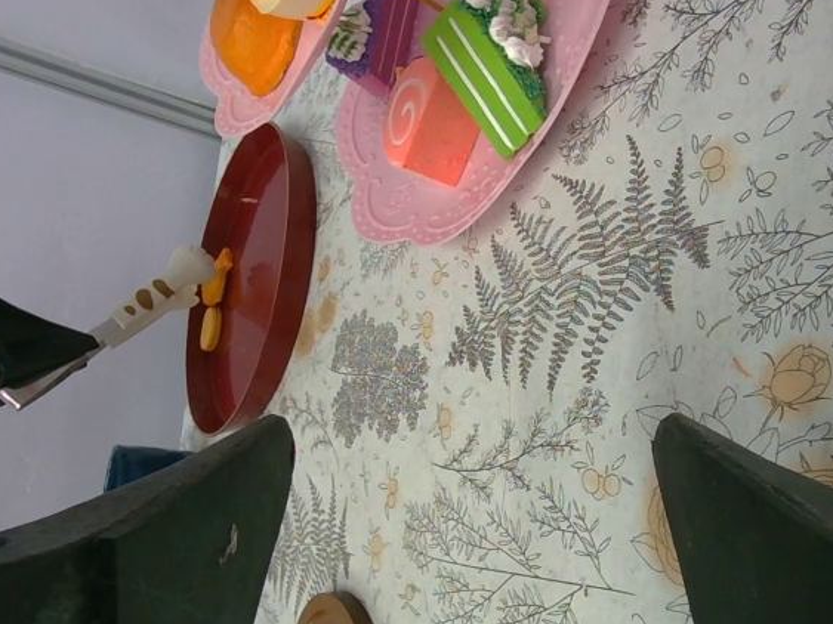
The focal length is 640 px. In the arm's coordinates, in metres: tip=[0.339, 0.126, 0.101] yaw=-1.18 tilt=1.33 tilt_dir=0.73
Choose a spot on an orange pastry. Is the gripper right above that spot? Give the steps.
Orange pastry: at (255, 39)
Spot straight below the gripper: (717, 456)
Offset right in the image: about -0.131 m
Offset up in the image: about 0.191 m
Image right, in the arm's axes = (cos(yaw), sin(yaw)) = (cos(-1.18), sin(-1.18)) = (0.381, -0.925)
Image up, in the arm's axes = (-sin(yaw), cos(yaw)) = (0.925, 0.381)
Move = offset right * image right + offset up * image up = -0.131 * (0.381, -0.925) + 0.191 * (0.925, 0.381) = (0.127, 0.194) m
New position = tip + move = (0.339, 0.126) + (0.127, 0.194) = (0.466, 0.320) m
Distance to move = sqrt(0.127^2 + 0.194^2) = 0.232 m
Lined up (within 0.02 m)? 0.232 >= 0.02, so no
